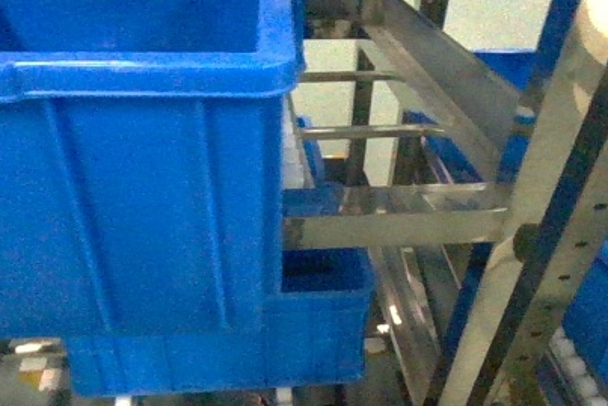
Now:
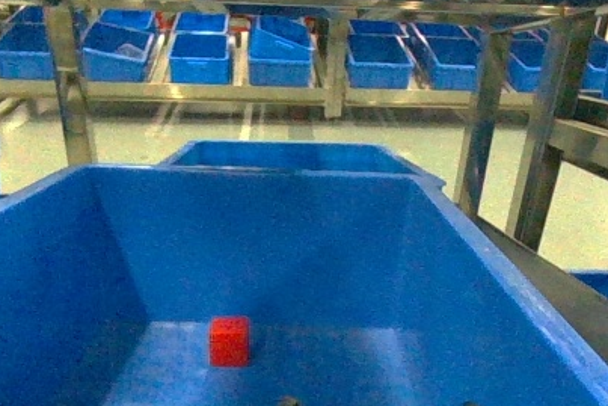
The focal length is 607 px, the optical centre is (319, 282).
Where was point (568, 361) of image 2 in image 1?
[261, 8]
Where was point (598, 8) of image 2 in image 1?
out of view
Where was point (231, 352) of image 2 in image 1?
hidden
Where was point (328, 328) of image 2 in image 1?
hidden
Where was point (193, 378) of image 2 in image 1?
hidden
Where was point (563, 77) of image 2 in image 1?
out of view
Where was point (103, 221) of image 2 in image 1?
out of view
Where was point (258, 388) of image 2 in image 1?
hidden
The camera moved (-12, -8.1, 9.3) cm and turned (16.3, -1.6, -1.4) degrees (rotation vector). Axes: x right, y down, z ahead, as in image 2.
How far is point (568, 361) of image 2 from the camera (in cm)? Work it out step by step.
In image 1: (261, 8)
Lens distortion: small
Without the rotation = (261, 8) rotated by (-16.3, 1.6, 1.4) degrees = (286, 196)
Disparity in x = 286 - 568 = -282 px
Pixels from centre = 286 - 319 = -33 px
Depth = (focal length * move right - pixels from centre * move ahead) / disparity = (607 * (-12) - (-33) * 9.3) / (-282) = (-7284 - (-306.9)) / (-282) = -6977.1 / (-282) = 24.7 cm
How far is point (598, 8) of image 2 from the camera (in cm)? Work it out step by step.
In image 1: out of view, so can't triangulate
Depth ≈ 73.9 cm
